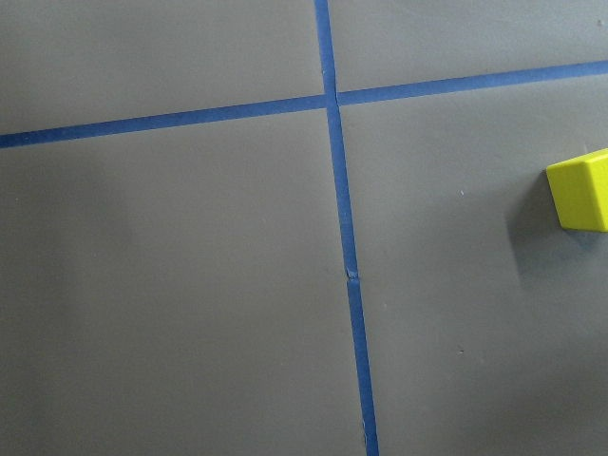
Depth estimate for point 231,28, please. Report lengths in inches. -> 12.8 inches.
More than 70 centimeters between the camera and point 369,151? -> No.
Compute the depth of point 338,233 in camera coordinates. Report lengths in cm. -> 33.5 centimeters.
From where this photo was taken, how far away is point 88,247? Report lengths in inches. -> 13.2 inches.
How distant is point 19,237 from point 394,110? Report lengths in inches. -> 11.8 inches.
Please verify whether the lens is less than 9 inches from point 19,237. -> No.
